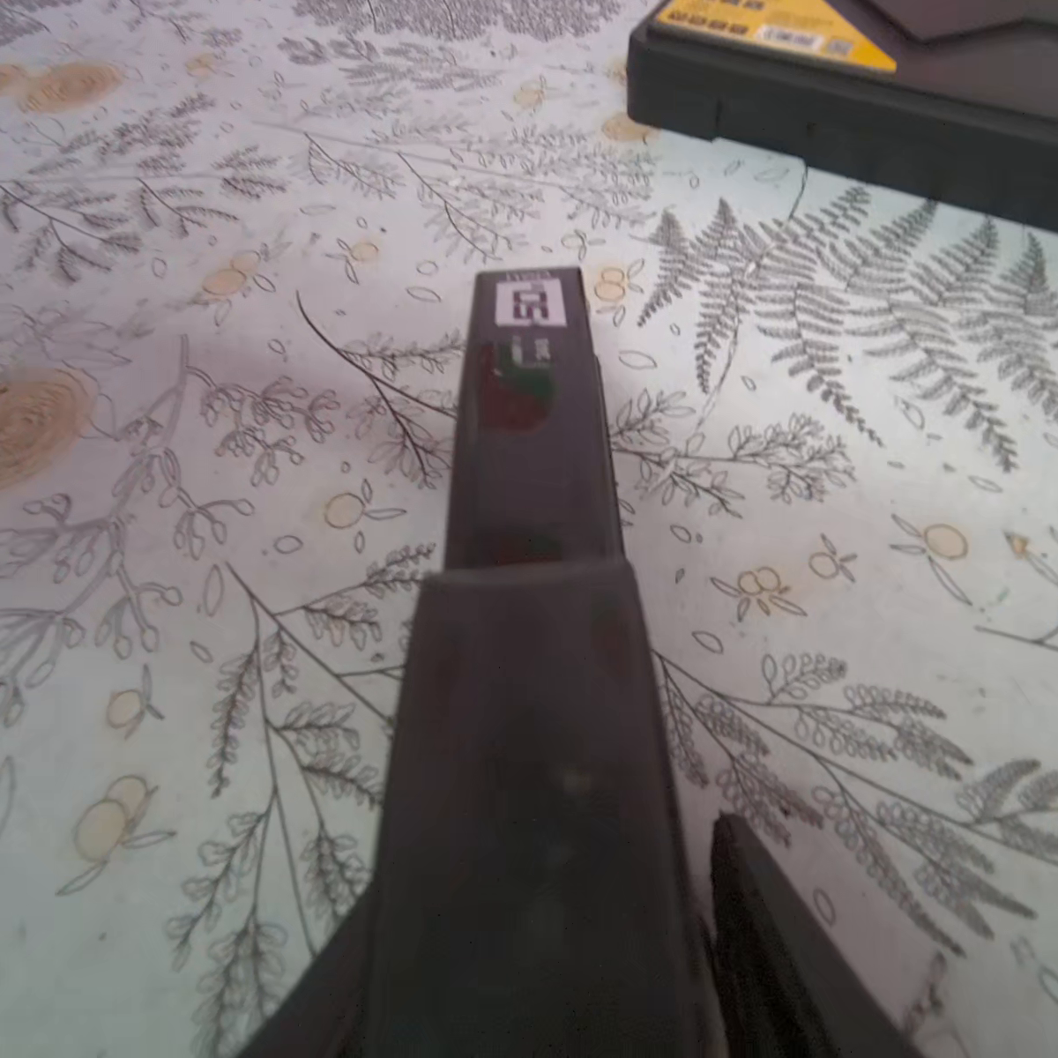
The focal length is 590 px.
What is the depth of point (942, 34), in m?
0.189
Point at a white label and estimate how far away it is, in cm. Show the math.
Pixel: (529, 302)
Edges: (495, 302), (565, 302)
Apparent size = 565 − 495 = 70 px
Physical size ≈ 1.4 cm
Depth = focal length × physical size ÷ apparent size = 590 × 1.4 ÷ 70 = 11.8 cm
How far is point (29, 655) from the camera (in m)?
0.123
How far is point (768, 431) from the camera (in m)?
0.146
